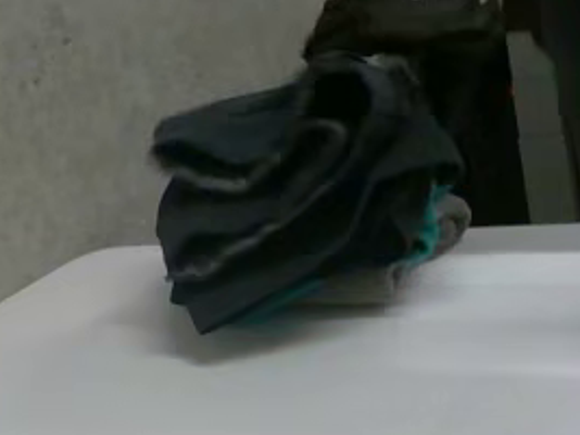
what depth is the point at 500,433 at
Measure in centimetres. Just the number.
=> 46.4
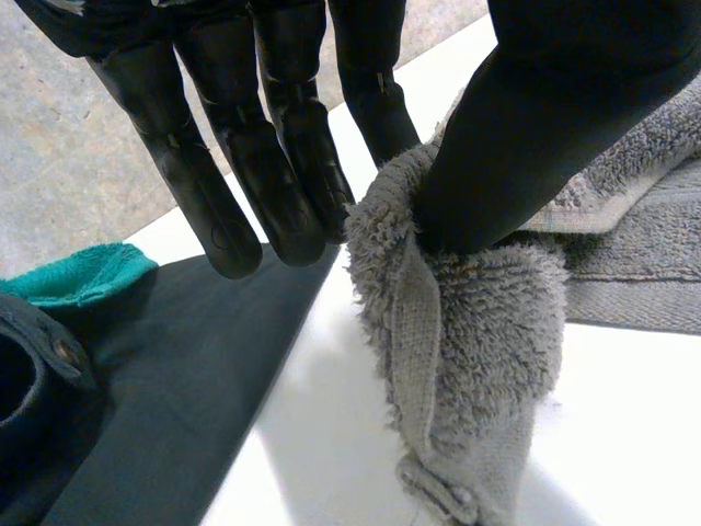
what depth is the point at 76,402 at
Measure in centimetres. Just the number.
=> 20.4
